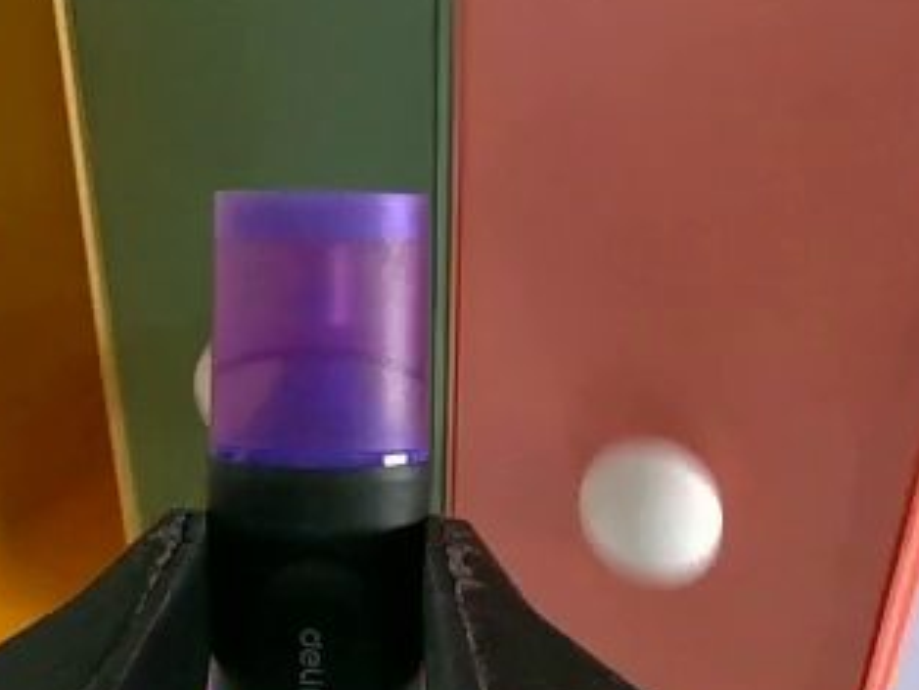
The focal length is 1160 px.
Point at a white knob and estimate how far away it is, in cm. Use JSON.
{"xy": [647, 497], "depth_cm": 17.0}
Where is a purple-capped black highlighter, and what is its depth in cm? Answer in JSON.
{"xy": [318, 488], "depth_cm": 13.3}
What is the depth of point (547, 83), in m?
0.157
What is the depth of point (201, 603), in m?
0.116
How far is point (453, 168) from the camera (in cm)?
17.1
